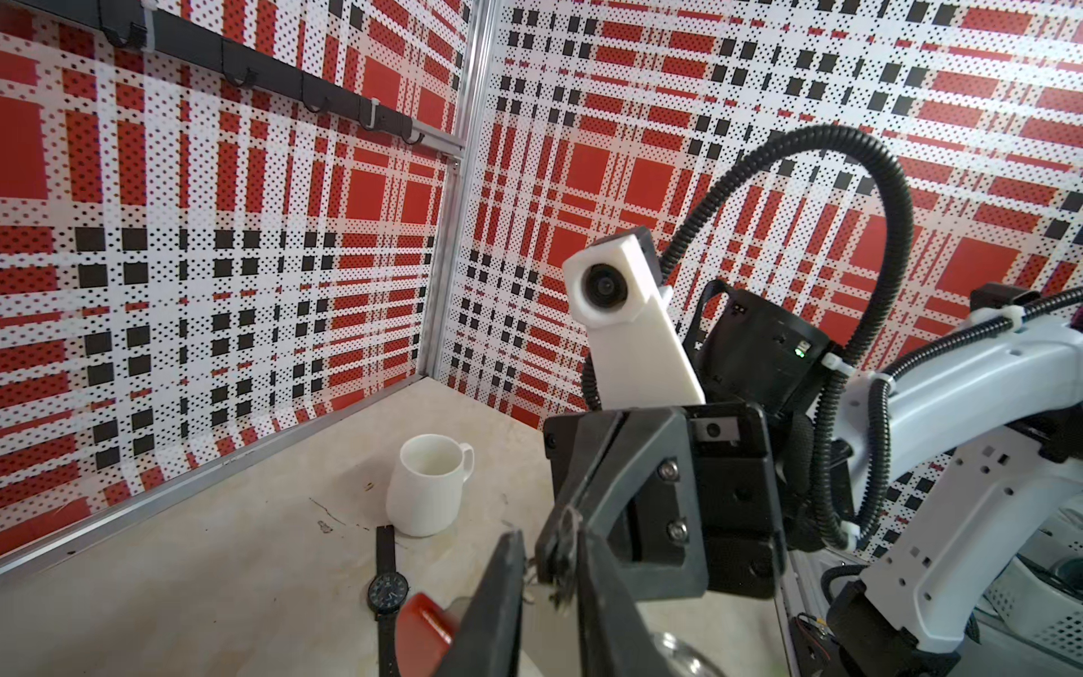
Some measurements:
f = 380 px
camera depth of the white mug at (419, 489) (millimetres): 454
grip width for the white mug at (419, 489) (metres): 0.089
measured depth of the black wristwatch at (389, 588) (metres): 0.404
